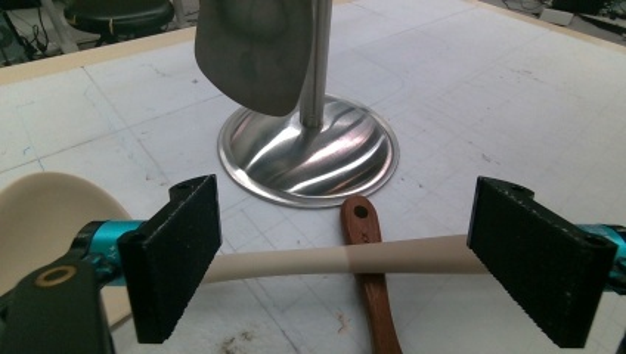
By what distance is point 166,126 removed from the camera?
0.896 ft

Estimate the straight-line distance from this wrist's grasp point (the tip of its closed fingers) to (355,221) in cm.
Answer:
8.8

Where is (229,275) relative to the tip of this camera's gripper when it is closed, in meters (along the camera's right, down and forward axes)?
(-0.053, 0.044, 0.052)

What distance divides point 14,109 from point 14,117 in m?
0.013

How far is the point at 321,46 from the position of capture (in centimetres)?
20.9

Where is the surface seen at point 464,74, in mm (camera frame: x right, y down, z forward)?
(177, -120, 373)

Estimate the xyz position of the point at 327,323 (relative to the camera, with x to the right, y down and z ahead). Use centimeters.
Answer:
(0.7, 7.7, 16.7)

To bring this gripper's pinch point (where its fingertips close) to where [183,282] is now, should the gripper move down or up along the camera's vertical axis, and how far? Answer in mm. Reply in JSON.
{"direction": "down", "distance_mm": 18}

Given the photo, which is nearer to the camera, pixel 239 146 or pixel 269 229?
pixel 269 229

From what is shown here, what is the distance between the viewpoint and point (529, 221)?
7.8 centimetres

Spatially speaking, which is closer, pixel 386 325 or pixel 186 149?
pixel 386 325

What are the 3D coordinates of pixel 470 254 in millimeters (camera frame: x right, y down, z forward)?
(83, 41, 168)

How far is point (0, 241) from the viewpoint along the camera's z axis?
0.143 meters

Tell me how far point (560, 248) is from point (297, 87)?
0.157 meters

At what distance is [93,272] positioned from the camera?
0.199ft

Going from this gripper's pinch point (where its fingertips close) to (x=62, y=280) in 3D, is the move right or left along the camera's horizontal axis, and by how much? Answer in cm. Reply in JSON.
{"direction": "left", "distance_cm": 5.5}

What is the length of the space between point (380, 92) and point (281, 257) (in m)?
0.229

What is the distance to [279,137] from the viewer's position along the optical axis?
263 millimetres

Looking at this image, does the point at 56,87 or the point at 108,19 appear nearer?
the point at 56,87

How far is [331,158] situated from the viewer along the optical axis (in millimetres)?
251

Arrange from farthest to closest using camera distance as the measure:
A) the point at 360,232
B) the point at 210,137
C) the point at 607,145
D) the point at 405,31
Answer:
the point at 405,31
the point at 607,145
the point at 210,137
the point at 360,232

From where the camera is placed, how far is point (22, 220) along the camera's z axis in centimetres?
15.3

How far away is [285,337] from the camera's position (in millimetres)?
161

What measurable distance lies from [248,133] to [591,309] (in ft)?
0.779

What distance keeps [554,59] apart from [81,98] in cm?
55.5

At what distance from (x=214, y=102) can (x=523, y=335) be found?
289 mm

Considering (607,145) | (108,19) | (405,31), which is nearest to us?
(607,145)
